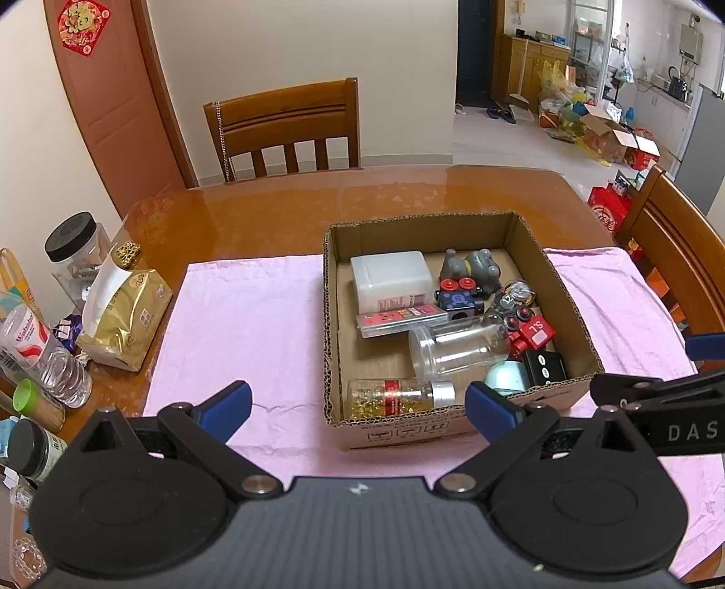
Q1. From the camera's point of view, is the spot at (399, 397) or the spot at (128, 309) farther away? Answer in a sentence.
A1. The spot at (128, 309), it's more distant.

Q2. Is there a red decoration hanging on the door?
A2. Yes, there is.

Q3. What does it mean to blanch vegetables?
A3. Boil briefly, then chill in ice water.

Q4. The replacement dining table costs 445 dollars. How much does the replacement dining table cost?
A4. The replacement dining table costs 445 dollars.

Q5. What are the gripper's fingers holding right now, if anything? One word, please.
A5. Nothing

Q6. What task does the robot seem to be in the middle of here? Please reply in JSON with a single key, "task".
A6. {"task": "picking items from or placing items into a cardboard box on a table"}

